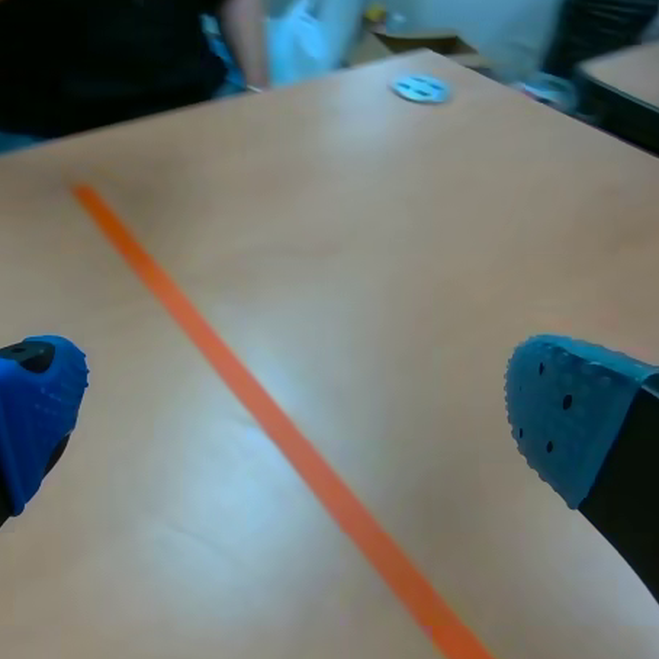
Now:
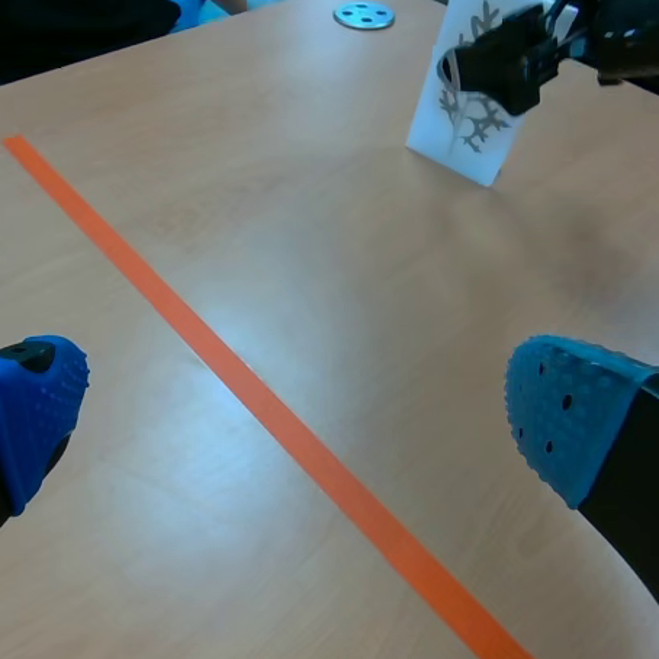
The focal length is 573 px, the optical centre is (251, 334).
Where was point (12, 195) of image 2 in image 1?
[76, 241]
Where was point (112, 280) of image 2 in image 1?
[167, 332]
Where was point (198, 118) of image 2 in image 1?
[256, 179]
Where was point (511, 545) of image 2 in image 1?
[558, 636]
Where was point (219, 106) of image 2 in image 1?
[277, 169]
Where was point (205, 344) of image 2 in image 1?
[254, 402]
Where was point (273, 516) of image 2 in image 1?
[315, 582]
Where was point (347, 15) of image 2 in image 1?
[405, 88]
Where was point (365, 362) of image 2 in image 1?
[411, 432]
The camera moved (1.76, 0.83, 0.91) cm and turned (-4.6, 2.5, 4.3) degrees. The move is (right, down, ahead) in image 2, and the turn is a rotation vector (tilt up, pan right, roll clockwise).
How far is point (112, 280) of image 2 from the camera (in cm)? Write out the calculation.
In image 1: (167, 332)
Lens distortion: small
Corrected for the turn = (167, 332) rotated by (4.6, -2.5, -4.3) degrees = (139, 293)
Parallax in x = 139 - 112 = 27 px
Pixels from centre = 139 - 251 = -112 px
Depth = (focal length * move right - pixels from centre * move ahead) / parallax = (573 * 1.76 - (-112) * 0.91) / 27 = (1008.48 - (-101.92)) / 27 = 1110.4 / 27 = 41.1 cm
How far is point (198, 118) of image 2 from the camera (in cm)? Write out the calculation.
In image 1: (256, 179)
Lens distortion: small
Corrected for the turn = (256, 179) rotated by (4.6, -2.5, -4.3) degrees = (217, 129)
Parallax in x = 217 - 198 = 19 px
Pixels from centre = 217 - 251 = -34 px
Depth = (focal length * move right - pixels from centre * move ahead) / parallax = (573 * 1.76 - (-34) * 0.91) / 19 = (1008.48 - (-30.94)) / 19 = 1039.42 / 19 = 54.7 cm
